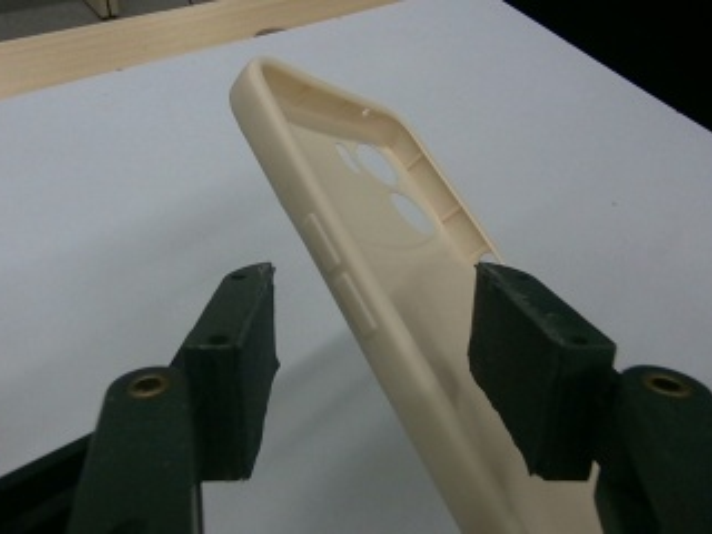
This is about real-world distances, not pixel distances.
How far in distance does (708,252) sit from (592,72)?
225mm

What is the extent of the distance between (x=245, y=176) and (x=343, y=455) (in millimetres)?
171

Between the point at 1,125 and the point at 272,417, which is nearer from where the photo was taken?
the point at 272,417

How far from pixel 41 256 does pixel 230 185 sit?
106mm

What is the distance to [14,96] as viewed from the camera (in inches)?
12.35

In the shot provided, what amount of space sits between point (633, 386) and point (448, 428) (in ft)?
0.10

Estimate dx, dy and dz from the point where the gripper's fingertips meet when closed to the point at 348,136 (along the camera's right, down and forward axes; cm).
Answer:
(-0.8, -5.8, 7.5)

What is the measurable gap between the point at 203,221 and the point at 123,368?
0.09 metres

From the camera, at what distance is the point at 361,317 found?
3.73 inches

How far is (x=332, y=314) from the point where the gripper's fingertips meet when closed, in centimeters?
13.5

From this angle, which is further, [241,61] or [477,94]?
[477,94]

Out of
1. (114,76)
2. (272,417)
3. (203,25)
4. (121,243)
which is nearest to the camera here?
(272,417)

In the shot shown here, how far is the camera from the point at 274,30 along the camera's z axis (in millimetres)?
426

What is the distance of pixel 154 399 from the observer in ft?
0.21

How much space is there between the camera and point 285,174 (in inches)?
4.39

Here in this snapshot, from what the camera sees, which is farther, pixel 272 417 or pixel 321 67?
pixel 321 67

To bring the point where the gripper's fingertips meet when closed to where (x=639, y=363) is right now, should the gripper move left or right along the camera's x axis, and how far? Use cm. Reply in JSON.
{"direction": "right", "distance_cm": 15.4}

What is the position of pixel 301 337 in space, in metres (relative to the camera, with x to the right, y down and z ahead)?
(-0.027, 0.034, 0.236)

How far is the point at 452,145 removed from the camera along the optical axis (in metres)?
0.35

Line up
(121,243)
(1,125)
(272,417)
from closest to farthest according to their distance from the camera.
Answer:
(272,417) < (121,243) < (1,125)

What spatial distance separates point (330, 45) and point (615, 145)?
0.25 metres

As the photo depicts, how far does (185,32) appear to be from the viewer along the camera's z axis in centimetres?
39.3

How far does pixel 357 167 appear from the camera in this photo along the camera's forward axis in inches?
7.10

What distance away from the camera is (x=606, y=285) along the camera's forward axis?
1.004 ft

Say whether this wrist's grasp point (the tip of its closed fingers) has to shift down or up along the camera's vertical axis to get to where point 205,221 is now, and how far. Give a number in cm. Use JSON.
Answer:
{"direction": "up", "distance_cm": 3.3}

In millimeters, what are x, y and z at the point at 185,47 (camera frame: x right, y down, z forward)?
(-137, -176, 381)

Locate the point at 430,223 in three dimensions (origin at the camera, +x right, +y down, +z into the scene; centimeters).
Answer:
(3.0, -1.7, 19.6)
